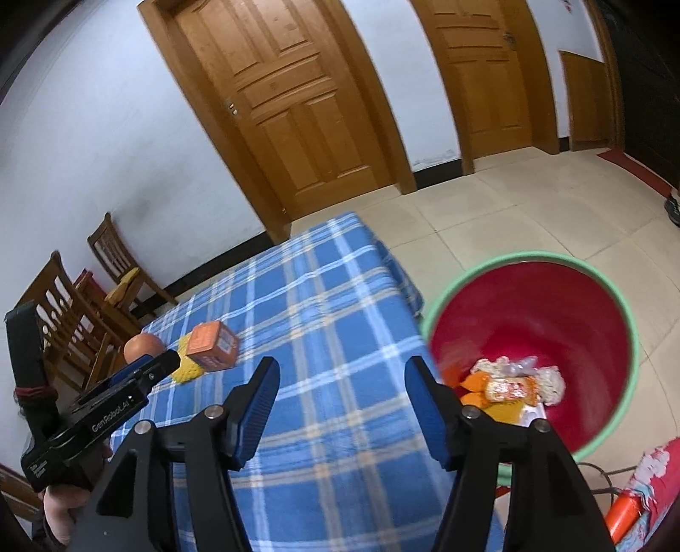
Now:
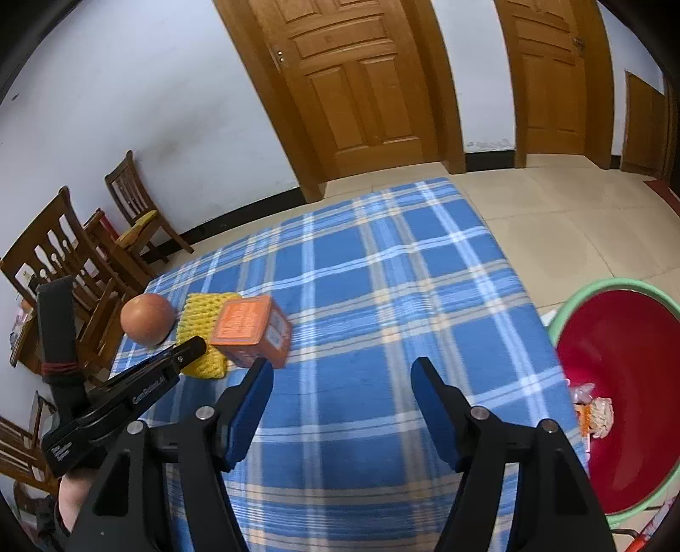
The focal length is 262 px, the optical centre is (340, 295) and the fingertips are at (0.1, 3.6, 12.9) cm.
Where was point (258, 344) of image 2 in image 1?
[212, 349]
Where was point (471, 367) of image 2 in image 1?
[346, 345]
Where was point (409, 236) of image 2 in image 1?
[315, 264]
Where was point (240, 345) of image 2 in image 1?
[201, 351]
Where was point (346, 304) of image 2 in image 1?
[271, 319]
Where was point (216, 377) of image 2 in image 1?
[189, 381]
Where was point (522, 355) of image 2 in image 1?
[384, 331]
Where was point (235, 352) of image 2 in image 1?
[201, 358]
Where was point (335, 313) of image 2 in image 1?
[265, 326]
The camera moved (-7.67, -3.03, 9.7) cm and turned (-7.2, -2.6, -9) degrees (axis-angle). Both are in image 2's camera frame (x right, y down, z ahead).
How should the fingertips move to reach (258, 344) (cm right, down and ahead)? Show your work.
In image 1: (212, 349)
Lens distortion: large, but it has little effect on this depth
Without the rotation = (212, 349) rotated by (7.2, 2.6, 9) degrees = (224, 296)
Parallax in y = 296 - 344 = -48 px
Pixels from centre = 296 - 295 = 1 px
Depth = (focal length * move down - pixels from centre * move ahead) / parallax = (262 * (-3.03) - 1 * 9.7) / (-48) = (-793.86 - 9.7) / (-48) = -803.56 / (-48) = 16.7 cm
Right of the camera ≈ -5.6 cm
Down from the camera ≈ 3.3 cm
From the fingertips = (right, down, depth) - fingertips = (-5.6, 3.3, 16.7) - (0.1, 3.6, 12.9) = (-5.7, -0.3, 3.8) cm
Between the fingers? no
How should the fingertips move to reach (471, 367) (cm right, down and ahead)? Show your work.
In image 1: (346, 345)
Lens distortion: too large to triangulate
Depth by eye ≈ 15.5 cm
Right of the camera ≈ 8.8 cm
Down from the camera ≈ 4.8 cm
From the fingertips = (right, down, depth) - fingertips = (8.8, 4.8, 15.5) - (0.1, 3.6, 12.9) = (8.7, 1.2, 2.6) cm
Between the fingers? no
